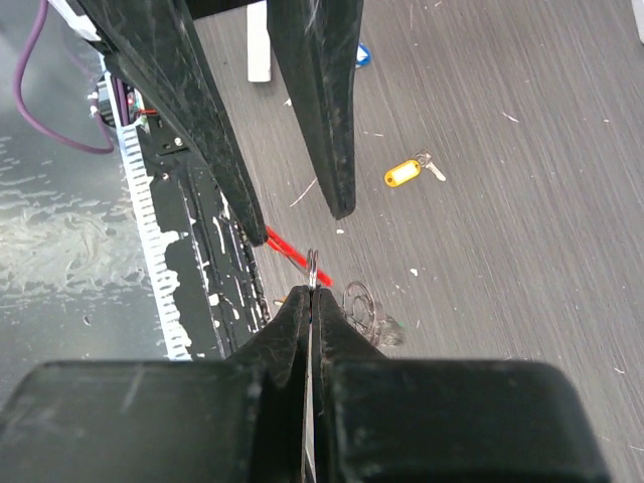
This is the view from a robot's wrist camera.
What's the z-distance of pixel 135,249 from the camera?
About 516 mm.

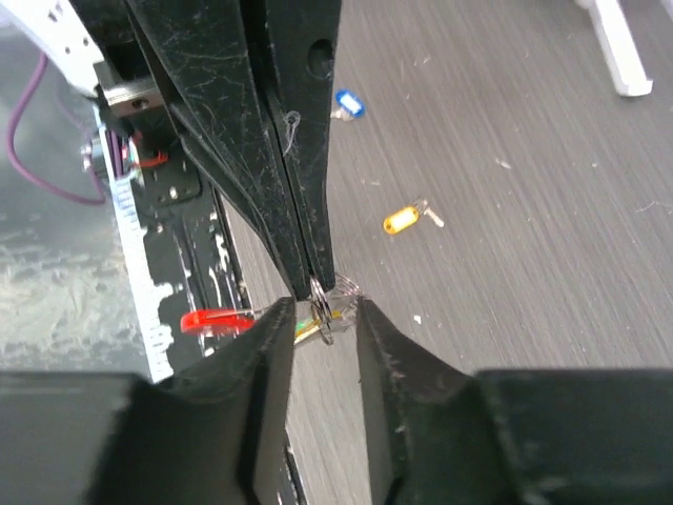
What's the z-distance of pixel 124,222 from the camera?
About 536 mm.

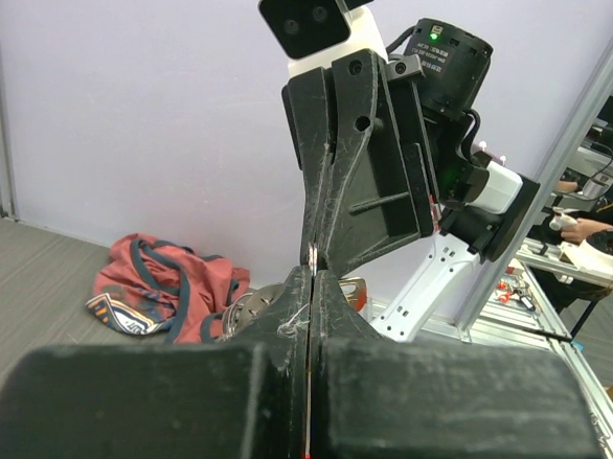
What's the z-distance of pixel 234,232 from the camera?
About 857 mm.

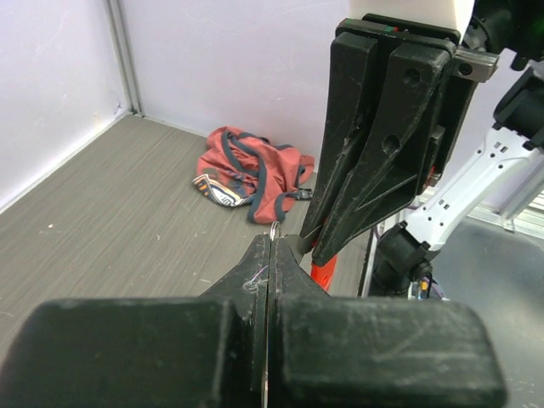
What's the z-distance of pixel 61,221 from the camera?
About 654 mm.

